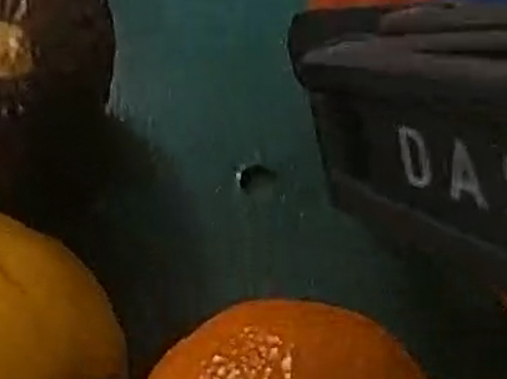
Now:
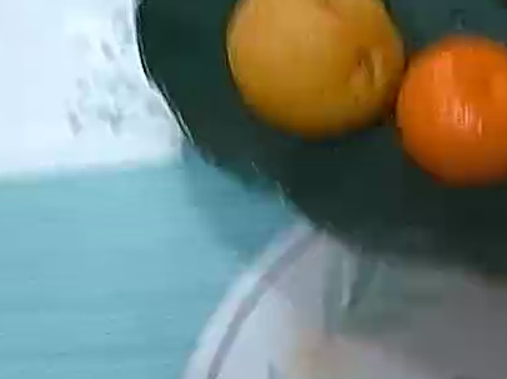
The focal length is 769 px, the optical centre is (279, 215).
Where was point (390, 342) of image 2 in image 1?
out of view
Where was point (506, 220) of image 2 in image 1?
out of view
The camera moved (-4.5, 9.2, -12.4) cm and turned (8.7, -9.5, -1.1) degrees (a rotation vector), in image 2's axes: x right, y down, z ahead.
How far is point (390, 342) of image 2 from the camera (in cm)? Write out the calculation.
Match in image 1: out of view, so can't triangulate
Depth: about 21.4 cm
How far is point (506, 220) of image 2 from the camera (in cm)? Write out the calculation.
Match in image 1: out of view, so can't triangulate
Depth: about 22.2 cm
